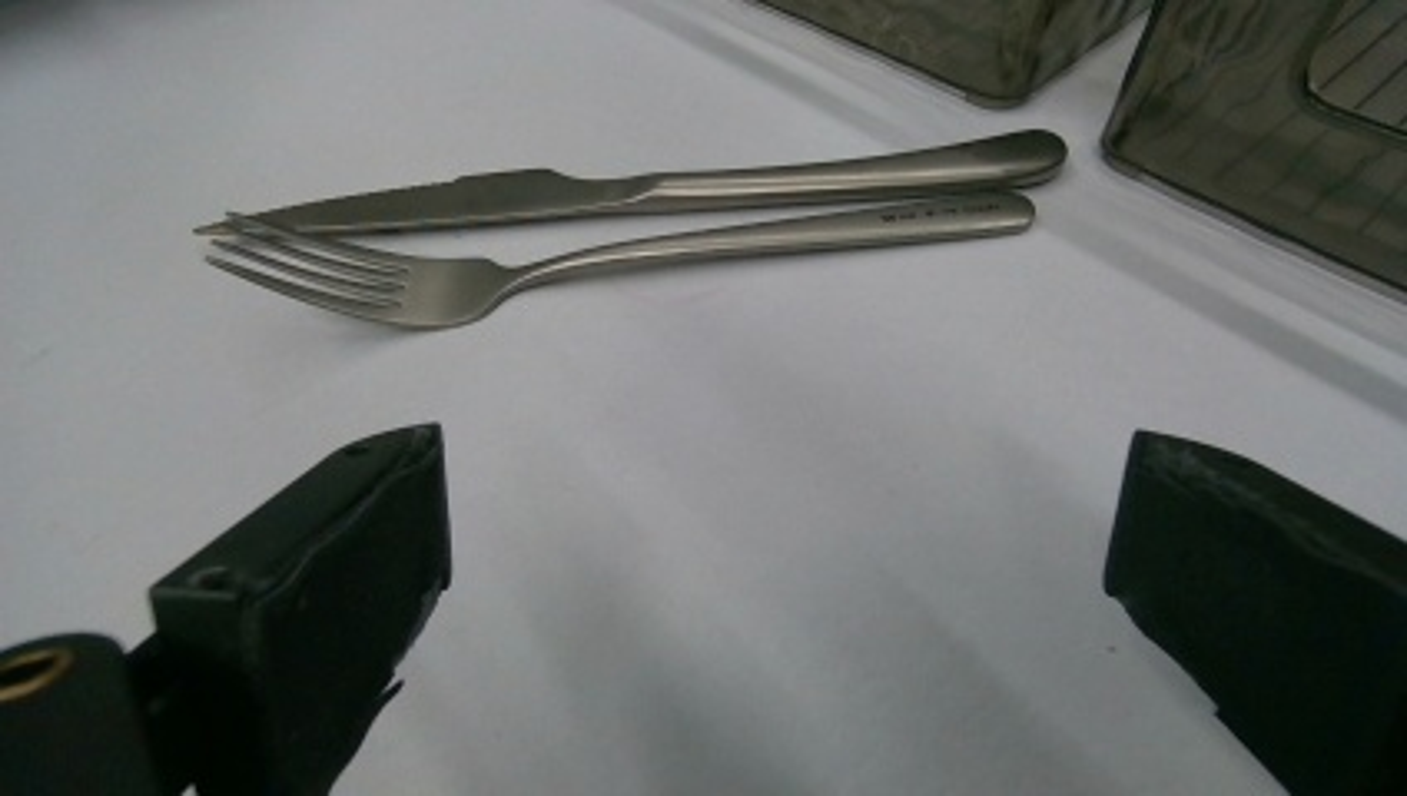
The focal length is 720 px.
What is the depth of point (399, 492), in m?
0.072
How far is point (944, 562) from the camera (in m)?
0.128
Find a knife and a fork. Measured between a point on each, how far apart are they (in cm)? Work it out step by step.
Knife: pixel (1017, 157), depth ~ 18.3 cm
Fork: pixel (379, 286), depth ~ 18.4 cm
Difference in the image plane ~ 16.6 cm
Depth difference = 18.4 - 18.3 = 0.1 cm
Total distance = sqrt(difference in the image plane**2 + depth difference**2) = sqrt(16.6**2 + 0.1**2) = 16.6 cm
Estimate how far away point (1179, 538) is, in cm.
7.8
